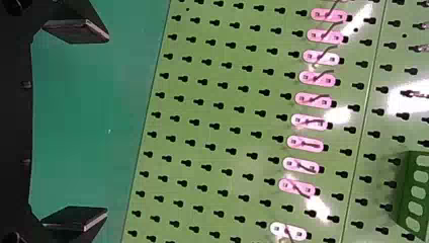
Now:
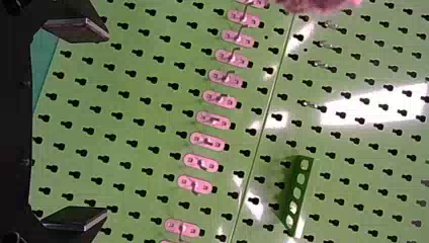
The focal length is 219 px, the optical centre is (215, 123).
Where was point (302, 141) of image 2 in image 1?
[411, 135]
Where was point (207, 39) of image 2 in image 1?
[293, 42]
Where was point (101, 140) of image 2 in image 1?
[202, 149]
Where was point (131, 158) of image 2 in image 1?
[231, 165]
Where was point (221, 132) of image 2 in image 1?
[318, 133]
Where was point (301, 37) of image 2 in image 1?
[397, 23]
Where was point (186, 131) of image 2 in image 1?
[282, 135]
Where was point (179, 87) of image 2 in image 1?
[270, 93]
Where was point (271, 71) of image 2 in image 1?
[366, 64]
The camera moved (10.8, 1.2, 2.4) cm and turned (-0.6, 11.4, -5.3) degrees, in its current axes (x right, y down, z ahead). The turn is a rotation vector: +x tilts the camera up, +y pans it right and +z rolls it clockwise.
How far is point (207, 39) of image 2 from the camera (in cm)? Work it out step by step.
Match in image 1: (293, 42)
Lens distortion: small
With the camera's turn undone = (293, 42) rotated by (0.6, -11.4, 5.3) degrees = (254, 49)
Shift in x = 254 − 207 = 47 px
Pixels from centre = 254 − 215 = 39 px
Depth = (focal length × move right − pixels from centre × move ahead) ÷ shift = (219 × 10.8 − 39 × 2.4) ÷ 47 = (2365.2 − 93.6) ÷ 47 = 2271.6 ÷ 47 = 48.3 cm
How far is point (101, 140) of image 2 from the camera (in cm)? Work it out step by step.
Match in image 1: (202, 149)
Lens distortion: small
With the camera's turn undone = (202, 149) rotated by (0.6, -11.4, 5.3) degrees = (155, 144)
Shift in x = 155 − 101 = 54 px
Pixels from centre = 155 − 215 = -60 px
Depth = (focal length × move right − pixels from centre × move ahead) ÷ shift = (219 × 10.8 − (-60) × 2.4) ÷ 54 = (2365.2 − (-144)) ÷ 54 = 2509.2 ÷ 54 = 46.5 cm
